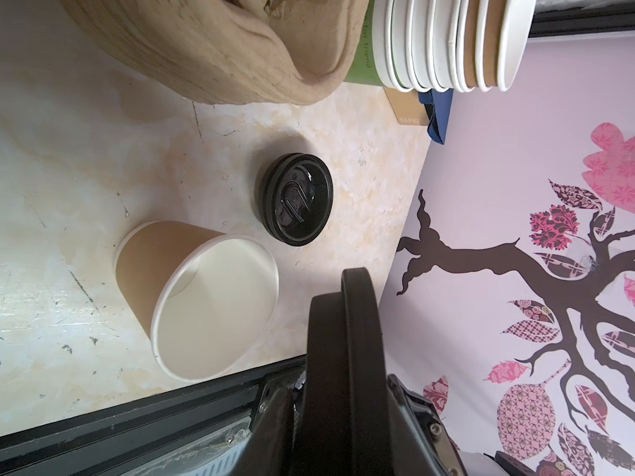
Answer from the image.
- I want to know the distance between the gripper fingertips and the round black lid located at (297, 201). I need it in centimeters. Reply in plain English.
- 24.1 centimeters in a straight line.
- How far ahead of the fingertips, along the gripper's axis, is the lidless paper cup located at (199, 304)? I need it in centimeters. Reply in plain English.
- 12.7 centimeters from the fingertips.
- how much do we shift the wrist sideways to center the fingers on the lidless paper cup located at (199, 304)
I need it in centimeters. Reply in plain English.
- About 10.5 centimeters left, I think.
